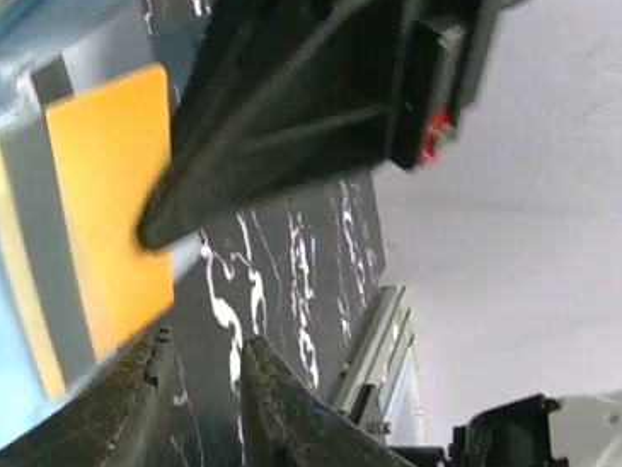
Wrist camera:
sensor-to-pixel <418, 331> distance: 31 in
pixel <67, 319> depth estimate: 8 in
farther target (pixel <379, 179>, pixel <108, 38>): Pixel <379, 179>
depth to pixel <411, 188>: 29 in
pixel <578, 126> depth: 27 in
